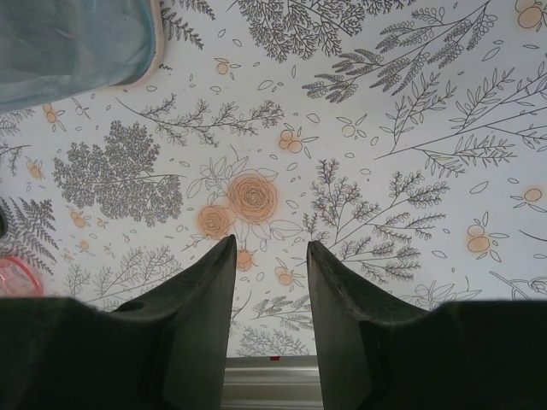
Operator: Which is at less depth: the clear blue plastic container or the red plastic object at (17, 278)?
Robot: the clear blue plastic container
